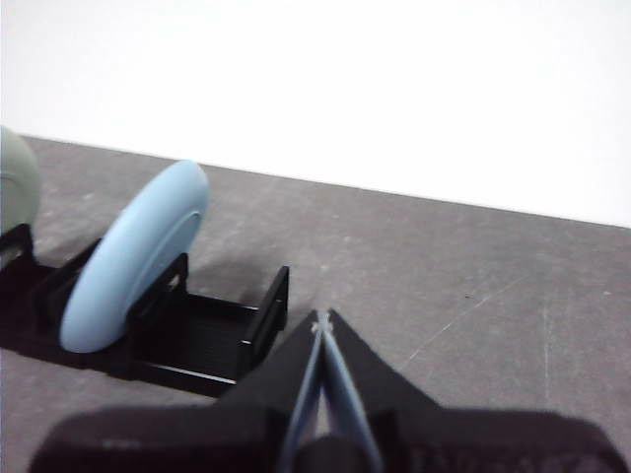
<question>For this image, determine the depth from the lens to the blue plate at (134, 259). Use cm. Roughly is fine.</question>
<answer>34</answer>
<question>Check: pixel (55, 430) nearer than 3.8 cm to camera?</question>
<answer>no</answer>
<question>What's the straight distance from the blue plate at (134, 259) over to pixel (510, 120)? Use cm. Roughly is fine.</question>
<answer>64</answer>
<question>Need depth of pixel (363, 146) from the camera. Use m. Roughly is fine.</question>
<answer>0.80</answer>
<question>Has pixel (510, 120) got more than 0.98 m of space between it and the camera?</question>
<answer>no</answer>
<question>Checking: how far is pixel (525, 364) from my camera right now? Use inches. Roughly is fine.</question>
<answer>18</answer>
